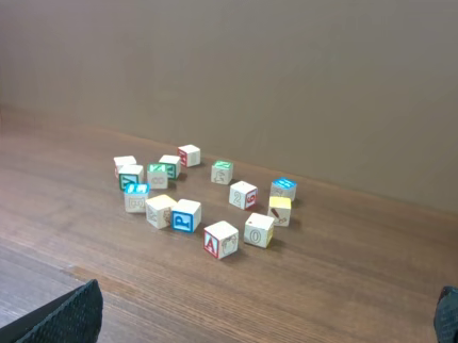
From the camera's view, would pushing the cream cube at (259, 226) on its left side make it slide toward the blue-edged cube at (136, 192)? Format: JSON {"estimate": "no"}
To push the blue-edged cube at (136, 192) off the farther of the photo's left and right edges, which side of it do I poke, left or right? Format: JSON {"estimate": "left"}
